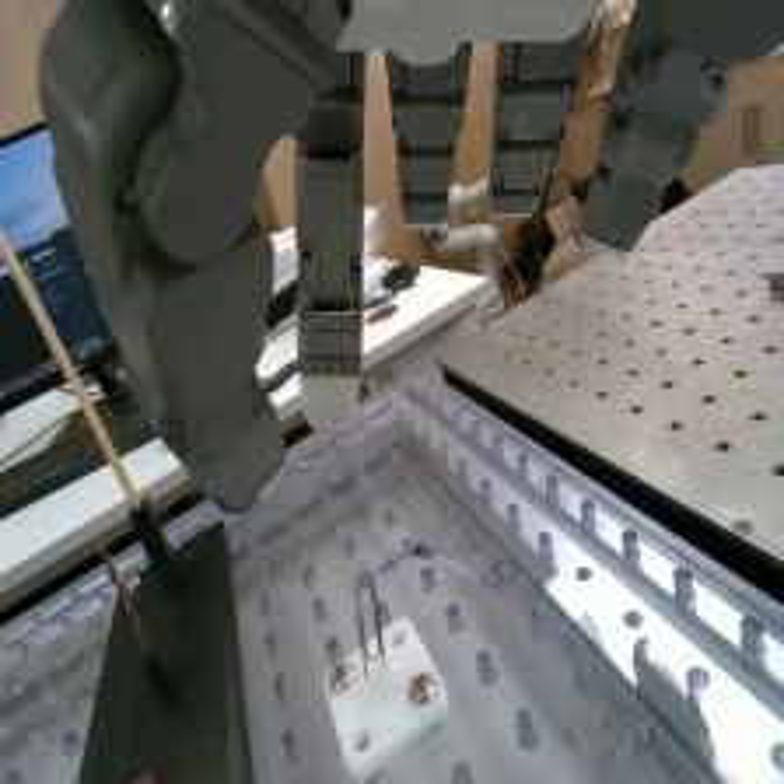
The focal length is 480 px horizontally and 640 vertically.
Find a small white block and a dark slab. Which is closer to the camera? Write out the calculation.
Small white block: at (386, 705), depth ≈ 17.2 cm
Dark slab: at (173, 666), depth ≈ 22.4 cm
Comparison: 17.2 < 22.4
Closer to the camera: small white block
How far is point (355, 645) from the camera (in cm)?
20.8
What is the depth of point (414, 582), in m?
0.23
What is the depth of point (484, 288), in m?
0.76
